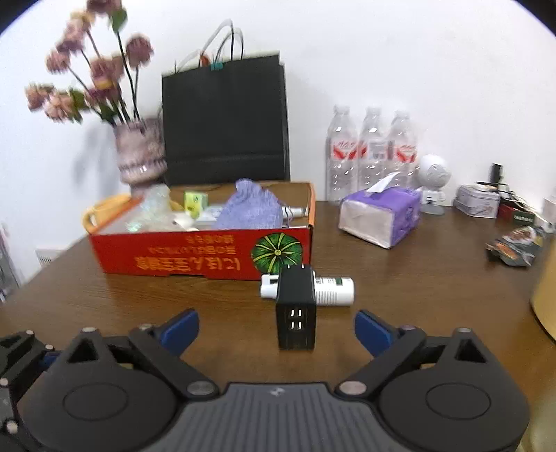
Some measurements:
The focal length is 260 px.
* **the spot at pixel <271, 324> distance to camera:** 24.5 centimetres
* **nearer the camera, the spot at pixel <210, 358> or the spot at pixel <343, 273>:** the spot at pixel <210, 358>
* **farther from camera (the spot at pixel <350, 335> vs the spot at pixel <148, 132>):** the spot at pixel <148, 132>
* **point-to-point distance the spot at pixel <324, 353>–the spot at pixel <271, 324>:** 6.0 centimetres
* **the spot at pixel <127, 272> ↔ the spot at pixel <343, 273> distance:** 29.1 centimetres
